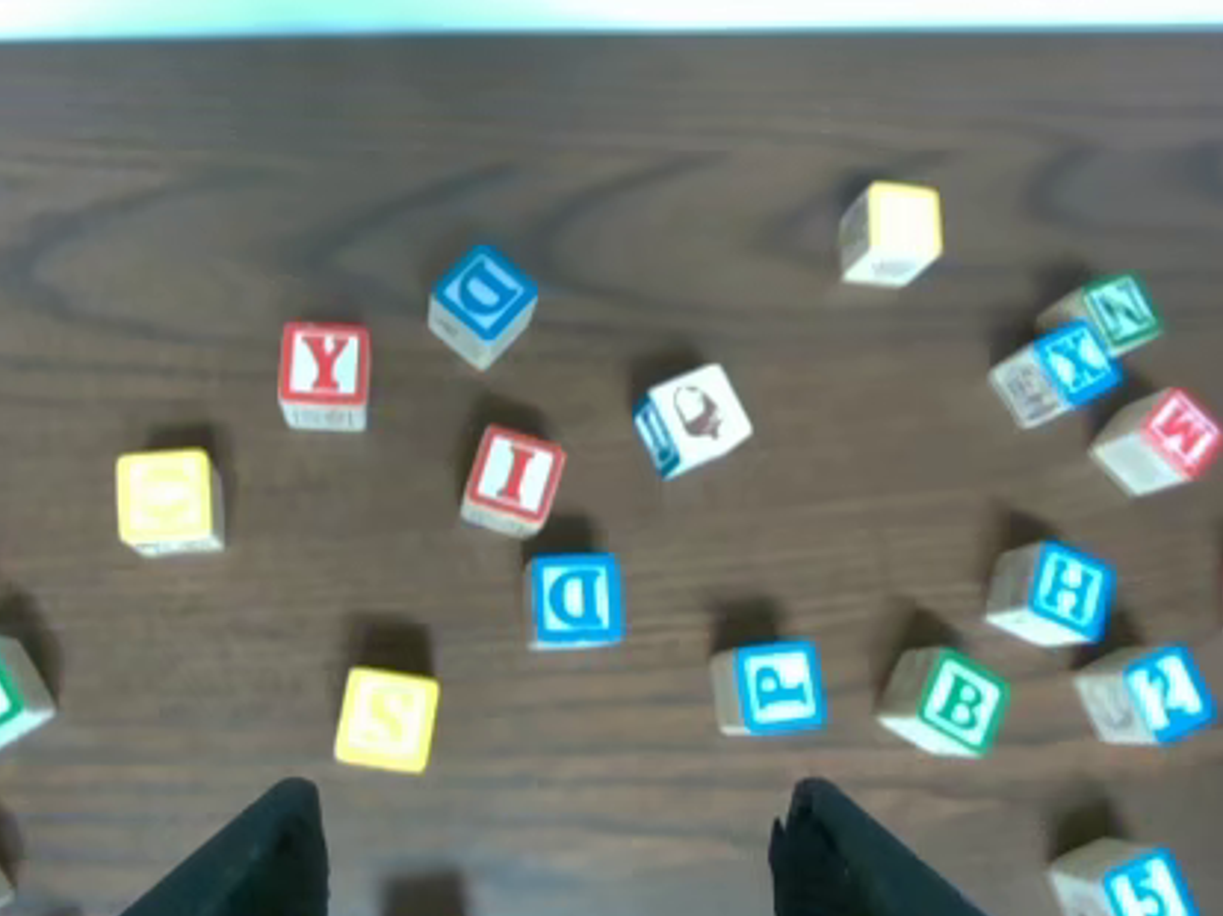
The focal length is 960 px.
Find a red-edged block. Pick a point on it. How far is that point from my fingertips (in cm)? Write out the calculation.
Where the fingertips would meet: pixel (534, 834), depth ~ 9.5 cm
Red-edged block: pixel (323, 347), depth ~ 34.1 cm
Ahead = object depth - fingertip depth = 34.1 - 9.5 = 24.6 cm
Right of the fingertips ~ -7.8 cm
Down from the fingertips ~ -8.6 cm
Distance = sqrt(ahead**2 + right**2 + down**2) = sqrt(24.6**2 + (-7.8)**2 + (-8.6)**2) = 27.2 cm
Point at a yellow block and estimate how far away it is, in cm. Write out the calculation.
Location: (391, 704)
Edges: (379, 765), (395, 672)
Size in pixels = sqrt((395 - 379)**2 + (765 - 672)**2) = 94 px
Physical size ~ 3.0 cm
Distance from the camera = focal length * physical size / size in pixels = 960 * 3.0 / 94 = 30.6 cm
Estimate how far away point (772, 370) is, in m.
0.40
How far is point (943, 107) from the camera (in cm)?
44.9
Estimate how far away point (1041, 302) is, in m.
0.43
